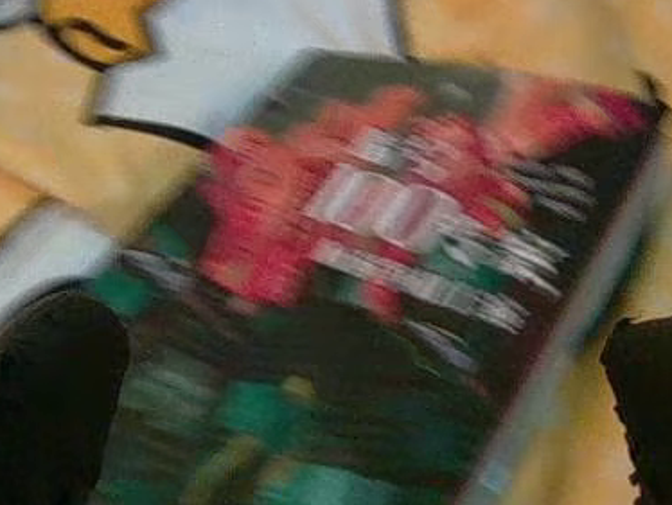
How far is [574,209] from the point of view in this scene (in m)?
0.194

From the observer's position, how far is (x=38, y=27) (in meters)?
0.287

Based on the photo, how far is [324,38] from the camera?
273 mm

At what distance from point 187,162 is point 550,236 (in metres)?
0.125

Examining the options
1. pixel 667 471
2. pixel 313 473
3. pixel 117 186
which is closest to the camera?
pixel 667 471

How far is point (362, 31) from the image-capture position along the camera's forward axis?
0.889ft

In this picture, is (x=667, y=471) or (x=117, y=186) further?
(x=117, y=186)

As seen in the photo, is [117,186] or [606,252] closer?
[606,252]

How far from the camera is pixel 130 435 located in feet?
0.597

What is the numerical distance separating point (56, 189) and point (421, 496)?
159mm

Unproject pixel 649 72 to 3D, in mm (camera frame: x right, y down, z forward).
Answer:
(109, -62, 256)

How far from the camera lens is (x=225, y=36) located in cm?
27.9

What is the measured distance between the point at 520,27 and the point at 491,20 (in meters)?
0.011

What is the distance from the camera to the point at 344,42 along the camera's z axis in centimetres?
27.0

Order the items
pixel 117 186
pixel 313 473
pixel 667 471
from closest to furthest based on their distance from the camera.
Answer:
pixel 667 471 → pixel 313 473 → pixel 117 186

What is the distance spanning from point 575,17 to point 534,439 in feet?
0.500

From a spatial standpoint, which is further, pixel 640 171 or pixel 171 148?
pixel 171 148

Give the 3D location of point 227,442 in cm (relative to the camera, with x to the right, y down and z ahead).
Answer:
(-2.7, 4.7, 17.5)

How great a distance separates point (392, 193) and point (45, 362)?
0.143 meters

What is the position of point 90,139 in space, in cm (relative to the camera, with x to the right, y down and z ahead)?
(-8.7, -4.0, 25.4)

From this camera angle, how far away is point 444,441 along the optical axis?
167mm

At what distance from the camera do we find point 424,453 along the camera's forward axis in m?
0.166
